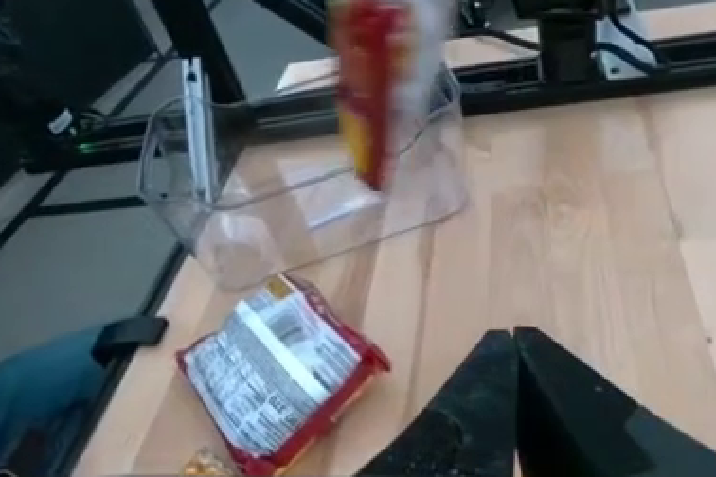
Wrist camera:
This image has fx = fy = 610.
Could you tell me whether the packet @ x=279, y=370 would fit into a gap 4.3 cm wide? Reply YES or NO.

NO.

